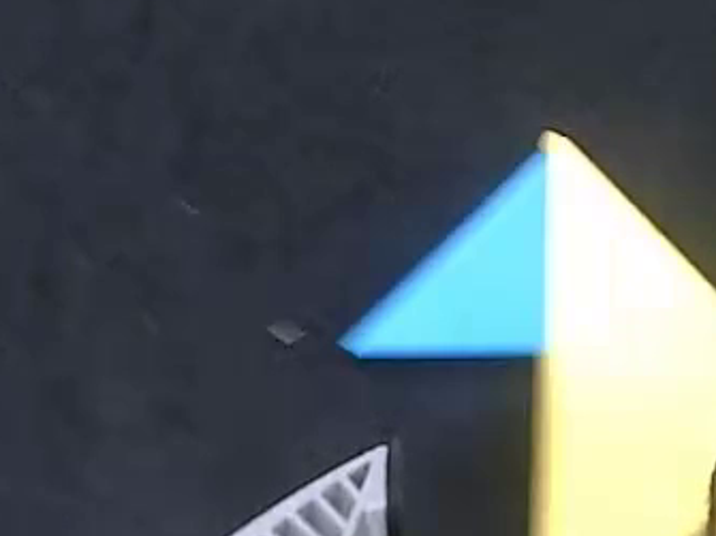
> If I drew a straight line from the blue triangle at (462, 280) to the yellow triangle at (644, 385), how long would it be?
Around 36 millimeters, point to point.
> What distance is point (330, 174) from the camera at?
Roughly 167 millimeters from the viewpoint.
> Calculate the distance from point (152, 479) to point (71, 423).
My estimate is 16 millimeters.
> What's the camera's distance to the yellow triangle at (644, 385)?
Maybe 161 millimeters.
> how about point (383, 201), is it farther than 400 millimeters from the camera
no
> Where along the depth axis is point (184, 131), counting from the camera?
It's about 168 millimeters away.
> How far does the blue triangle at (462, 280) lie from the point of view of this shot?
I'd say 163 millimeters.
